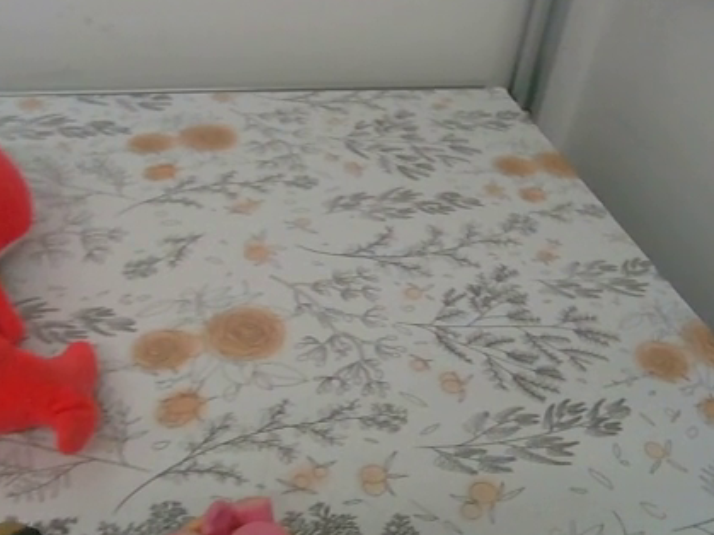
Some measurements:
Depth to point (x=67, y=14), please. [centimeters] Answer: Approx. 55.4 cm
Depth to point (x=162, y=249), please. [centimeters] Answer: Approx. 39.1 cm
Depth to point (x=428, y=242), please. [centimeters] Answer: Approx. 41.8 cm
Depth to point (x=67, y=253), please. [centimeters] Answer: Approx. 38.1 cm
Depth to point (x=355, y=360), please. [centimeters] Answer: Approx. 33.6 cm
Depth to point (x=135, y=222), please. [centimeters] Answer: Approx. 40.9 cm
